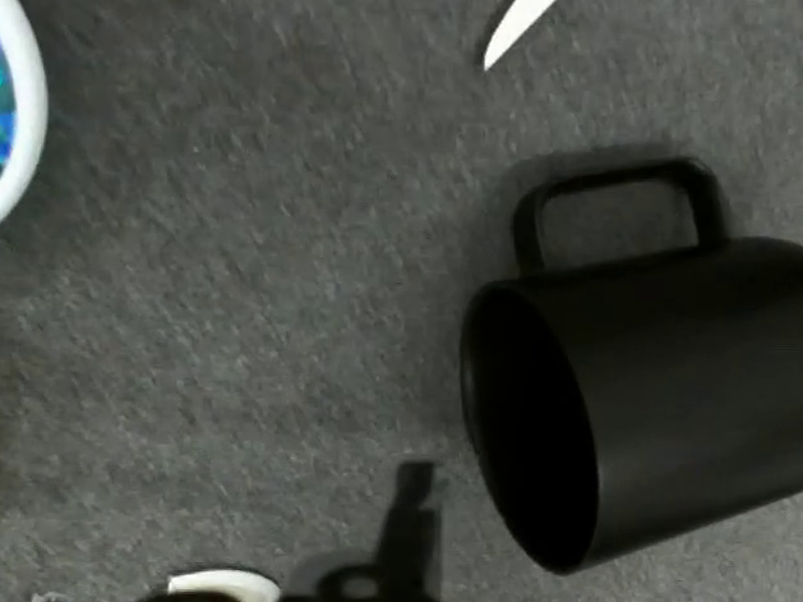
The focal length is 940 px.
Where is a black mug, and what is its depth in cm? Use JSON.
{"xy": [716, 377], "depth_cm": 23.8}
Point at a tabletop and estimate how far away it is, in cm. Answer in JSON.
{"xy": [252, 254], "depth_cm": 24.8}
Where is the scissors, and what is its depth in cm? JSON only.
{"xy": [547, 1], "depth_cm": 24.8}
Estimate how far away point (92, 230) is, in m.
0.227
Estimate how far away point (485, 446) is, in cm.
29.1
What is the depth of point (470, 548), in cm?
34.1
